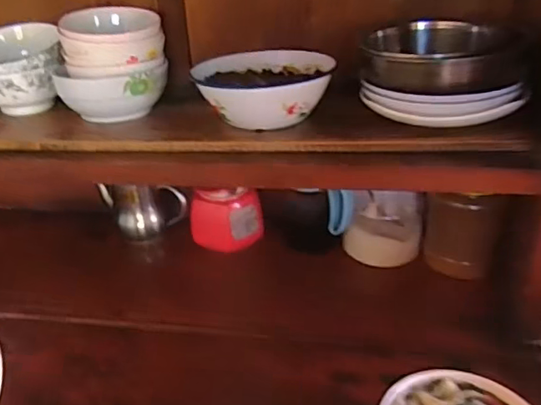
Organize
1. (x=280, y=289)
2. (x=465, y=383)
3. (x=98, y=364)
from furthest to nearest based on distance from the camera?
(x=280, y=289) > (x=98, y=364) > (x=465, y=383)

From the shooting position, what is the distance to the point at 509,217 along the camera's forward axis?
0.725 meters

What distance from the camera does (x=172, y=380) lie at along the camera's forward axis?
0.673 meters

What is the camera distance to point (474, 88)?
60.3 centimetres

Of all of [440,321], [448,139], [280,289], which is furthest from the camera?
[280,289]

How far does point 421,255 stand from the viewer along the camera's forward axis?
825mm

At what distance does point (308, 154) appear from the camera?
634 millimetres

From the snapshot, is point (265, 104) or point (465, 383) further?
point (265, 104)

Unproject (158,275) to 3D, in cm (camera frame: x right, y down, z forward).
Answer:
(-19.6, 12.6, 92.0)

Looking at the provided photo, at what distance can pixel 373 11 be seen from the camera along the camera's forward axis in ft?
2.348

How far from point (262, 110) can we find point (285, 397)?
1.124ft

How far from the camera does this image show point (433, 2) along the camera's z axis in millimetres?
706

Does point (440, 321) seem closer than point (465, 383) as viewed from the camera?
No

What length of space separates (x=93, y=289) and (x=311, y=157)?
470mm

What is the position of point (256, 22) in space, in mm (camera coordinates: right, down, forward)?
(-20, -260, 753)

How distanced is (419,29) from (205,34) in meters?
0.304

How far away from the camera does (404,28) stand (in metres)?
0.662

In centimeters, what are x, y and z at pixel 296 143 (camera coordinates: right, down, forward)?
(3.0, -7.0, 62.5)

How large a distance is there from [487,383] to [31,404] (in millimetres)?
512

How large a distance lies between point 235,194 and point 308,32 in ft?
0.855

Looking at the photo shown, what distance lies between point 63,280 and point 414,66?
2.140 ft

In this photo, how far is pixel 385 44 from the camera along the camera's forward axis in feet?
2.179

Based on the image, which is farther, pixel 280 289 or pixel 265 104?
pixel 280 289
